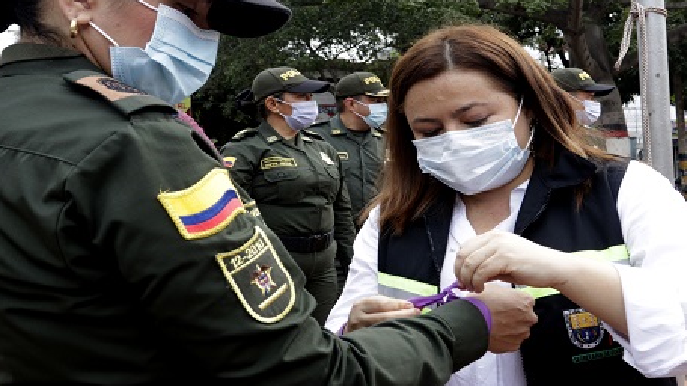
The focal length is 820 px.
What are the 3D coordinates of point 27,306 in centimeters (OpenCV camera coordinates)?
(-42, 15, 110)

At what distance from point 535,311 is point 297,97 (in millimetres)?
3863

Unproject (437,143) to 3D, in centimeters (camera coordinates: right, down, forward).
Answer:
(21, -11, 179)

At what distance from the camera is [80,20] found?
1.26m

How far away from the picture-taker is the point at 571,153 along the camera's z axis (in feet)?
5.63

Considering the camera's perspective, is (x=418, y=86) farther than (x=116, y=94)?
Yes

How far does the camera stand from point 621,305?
1421 mm

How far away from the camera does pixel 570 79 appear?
6543 millimetres

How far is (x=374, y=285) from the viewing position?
1.88 m

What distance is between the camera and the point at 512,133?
5.77 ft

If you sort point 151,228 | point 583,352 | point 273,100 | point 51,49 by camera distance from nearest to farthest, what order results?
point 151,228
point 51,49
point 583,352
point 273,100

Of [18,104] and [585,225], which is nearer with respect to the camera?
[18,104]

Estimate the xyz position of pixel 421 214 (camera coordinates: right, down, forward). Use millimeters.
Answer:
(177, 49, 1875)

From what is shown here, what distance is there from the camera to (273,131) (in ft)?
17.2

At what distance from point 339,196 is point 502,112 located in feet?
12.0

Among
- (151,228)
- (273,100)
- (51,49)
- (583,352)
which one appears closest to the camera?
(151,228)

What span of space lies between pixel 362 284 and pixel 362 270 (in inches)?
1.3

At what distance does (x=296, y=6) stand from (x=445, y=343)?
46.0ft

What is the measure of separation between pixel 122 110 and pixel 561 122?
3.48 feet

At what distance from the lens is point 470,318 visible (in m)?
1.38

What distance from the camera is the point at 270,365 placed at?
1.08 meters

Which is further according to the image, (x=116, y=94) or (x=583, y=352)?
(x=583, y=352)

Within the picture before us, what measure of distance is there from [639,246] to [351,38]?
625 inches
